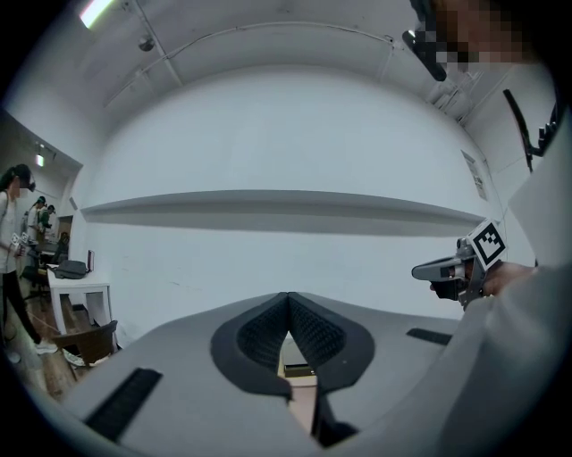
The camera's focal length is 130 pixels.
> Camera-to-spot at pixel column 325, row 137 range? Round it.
61 centimeters.
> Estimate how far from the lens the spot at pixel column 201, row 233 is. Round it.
70 centimeters.
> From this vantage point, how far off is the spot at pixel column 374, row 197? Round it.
57 centimeters.
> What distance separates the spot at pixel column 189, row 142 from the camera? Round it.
64 centimeters.
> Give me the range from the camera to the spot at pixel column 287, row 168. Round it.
58 centimeters.
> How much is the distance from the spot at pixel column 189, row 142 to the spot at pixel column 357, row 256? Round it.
119 centimeters.
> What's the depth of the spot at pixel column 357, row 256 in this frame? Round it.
67 centimeters.
